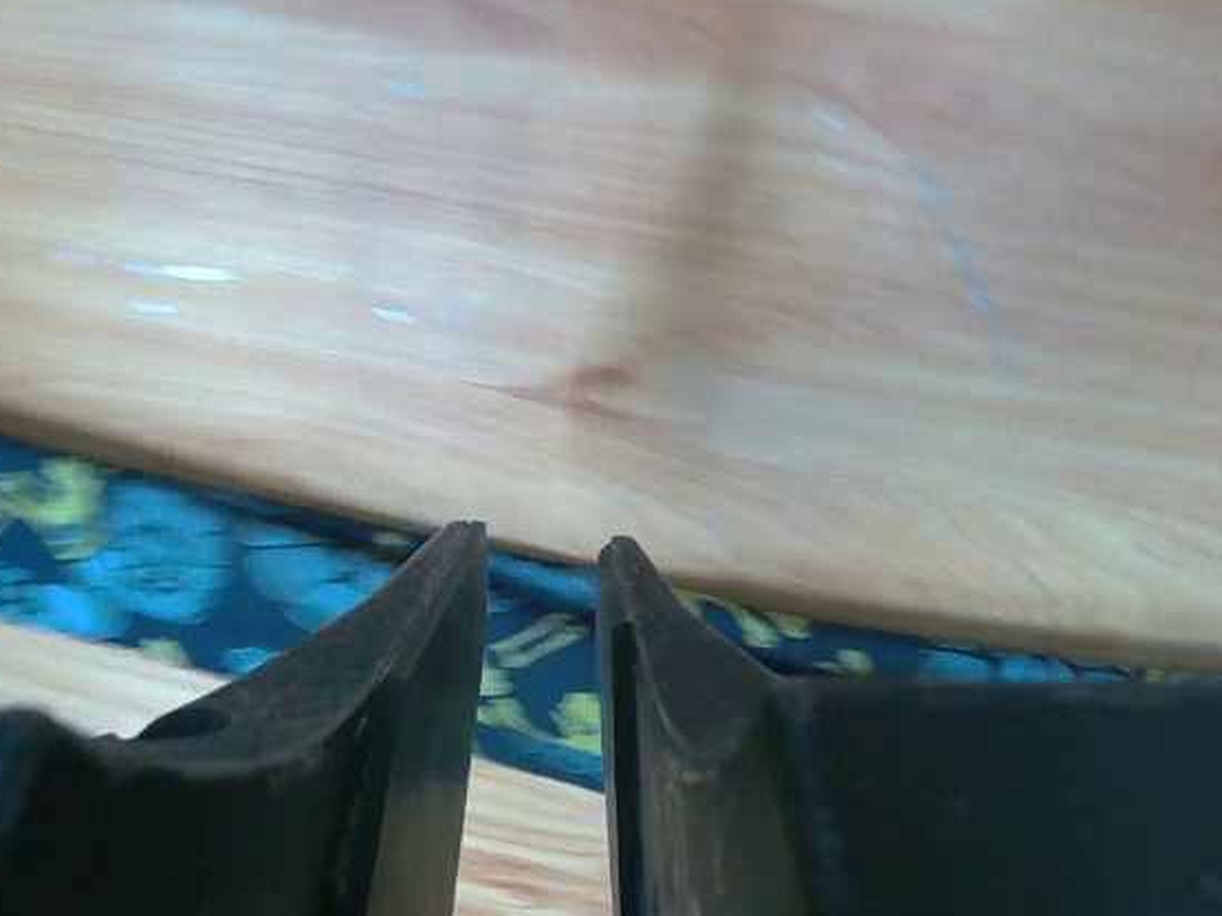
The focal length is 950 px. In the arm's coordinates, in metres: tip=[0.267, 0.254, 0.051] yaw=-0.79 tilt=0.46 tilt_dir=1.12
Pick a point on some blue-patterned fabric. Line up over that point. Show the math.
Blue-patterned fabric: pixel (93, 551)
Where the gripper would land: (574, 446)
Error right in the image ≈ -0.106 m
Error up in the image ≈ -0.030 m
Image right, in the arm's axes = (cos(yaw), sin(yaw)) = (cos(-0.79), sin(-0.79)) = (0.704, -0.710)
Image up, in the arm's axes = (-sin(yaw), cos(yaw)) = (0.710, 0.704)
Move = error right × image right + error up × image up = -0.106 × (0.704, -0.710) + (-0.030) × (0.710, 0.704) = (-0.096, 0.054) m
Goal = tip + move = (0.267, 0.254) + (-0.096, 0.054) = (0.171, 0.308) m
Length of the move = √((-0.096)² + 0.054²) = 0.110 m
Already lined up (within 0.02 m)? 0.110 ≥ 0.02, so no
